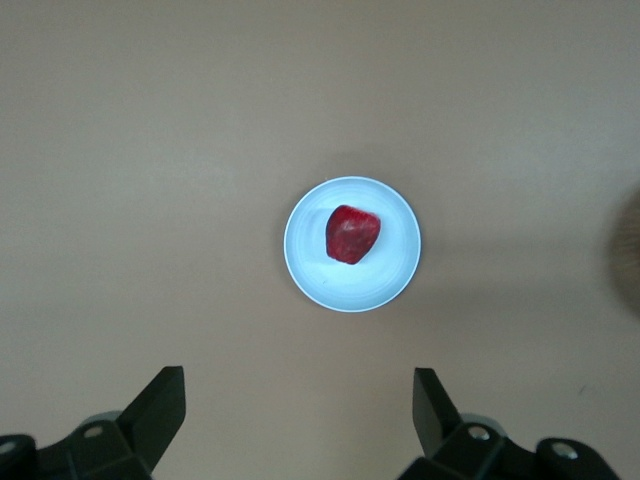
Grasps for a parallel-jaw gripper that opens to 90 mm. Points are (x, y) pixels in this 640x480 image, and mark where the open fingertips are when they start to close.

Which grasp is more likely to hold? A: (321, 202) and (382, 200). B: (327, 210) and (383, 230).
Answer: B

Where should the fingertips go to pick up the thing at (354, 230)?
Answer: [[319, 226], [377, 248]]

